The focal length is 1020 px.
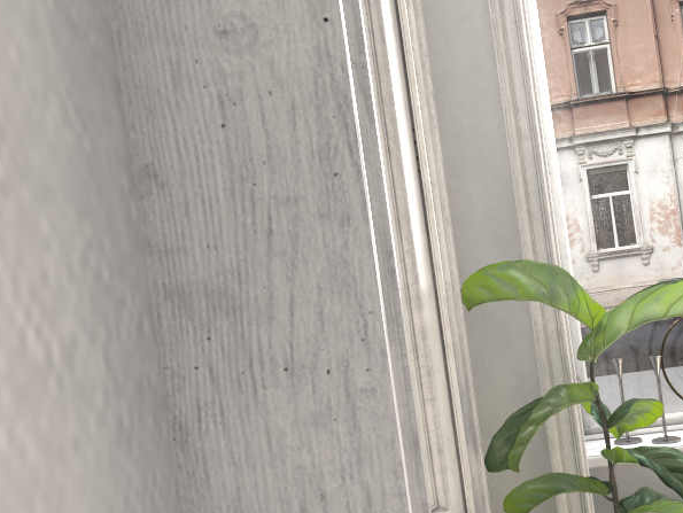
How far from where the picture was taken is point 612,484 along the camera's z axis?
2668 mm

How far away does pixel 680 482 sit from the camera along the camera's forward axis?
96.4 inches

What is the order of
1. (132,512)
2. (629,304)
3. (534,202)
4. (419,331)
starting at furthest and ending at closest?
(534,202)
(629,304)
(419,331)
(132,512)

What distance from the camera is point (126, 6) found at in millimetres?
231

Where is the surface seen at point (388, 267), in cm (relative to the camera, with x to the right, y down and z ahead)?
(6, 1, 131)

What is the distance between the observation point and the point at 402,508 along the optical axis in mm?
224

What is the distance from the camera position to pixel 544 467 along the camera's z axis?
316cm

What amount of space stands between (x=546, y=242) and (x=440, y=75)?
62cm

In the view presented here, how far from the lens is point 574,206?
365 cm

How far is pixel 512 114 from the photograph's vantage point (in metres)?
3.15

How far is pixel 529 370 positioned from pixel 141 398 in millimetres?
3036

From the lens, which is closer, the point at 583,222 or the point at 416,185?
the point at 416,185

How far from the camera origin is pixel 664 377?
361cm

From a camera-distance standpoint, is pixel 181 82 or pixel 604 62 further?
pixel 604 62

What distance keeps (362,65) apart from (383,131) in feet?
3.57

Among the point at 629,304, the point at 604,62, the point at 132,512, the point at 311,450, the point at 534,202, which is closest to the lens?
the point at 132,512

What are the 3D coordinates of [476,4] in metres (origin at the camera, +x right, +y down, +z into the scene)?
(0.42, -0.78, 3.18)

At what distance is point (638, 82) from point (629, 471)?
1.36m

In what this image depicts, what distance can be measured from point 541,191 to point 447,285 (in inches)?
29.4

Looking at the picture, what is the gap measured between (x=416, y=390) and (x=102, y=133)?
220cm

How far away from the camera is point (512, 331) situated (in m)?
3.17

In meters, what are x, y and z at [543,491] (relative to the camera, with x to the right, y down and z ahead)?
(0.55, 0.65, 2.77)

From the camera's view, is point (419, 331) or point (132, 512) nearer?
point (132, 512)
